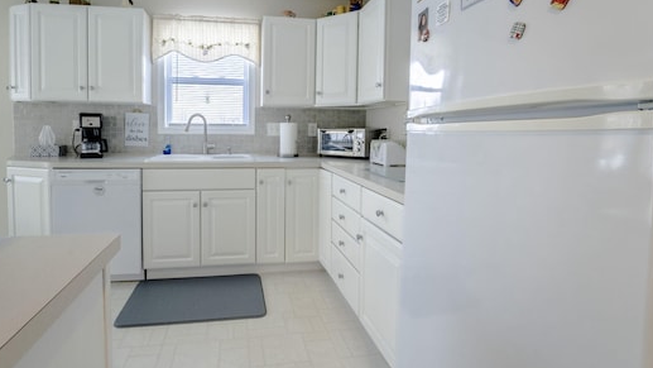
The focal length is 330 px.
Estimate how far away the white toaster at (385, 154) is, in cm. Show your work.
Opposite edges: (369, 153), (405, 153)
Actual size ≈ 23.6 cm
Apparent size = 405 - 369 = 36 px
Distance = focal length * actual size / apparent size = 330 * 23.6 / 36 = 216.3 cm
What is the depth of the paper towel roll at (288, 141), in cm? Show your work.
Opposite edges: (288, 122), (288, 157)
Actual size ≈ 30.2 cm
Apparent size = 157 - 122 = 35 px
Distance = focal length * actual size / apparent size = 330 * 30.2 / 35 = 284.7 cm
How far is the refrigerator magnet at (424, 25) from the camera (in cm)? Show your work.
Opposite edges: (424, 8), (424, 42)
Actual size ≈ 10.0 cm
Apparent size = 42 - 8 = 34 px
Distance = focal length * actual size / apparent size = 330 * 10.0 / 34 = 97.1 cm
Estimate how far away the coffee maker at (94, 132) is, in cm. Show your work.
Opposite edges: (92, 113), (92, 157)
Actual size ≈ 35.4 cm
Apparent size = 157 - 113 = 44 px
Distance = focal length * actual size / apparent size = 330 * 35.4 / 44 = 265.5 cm
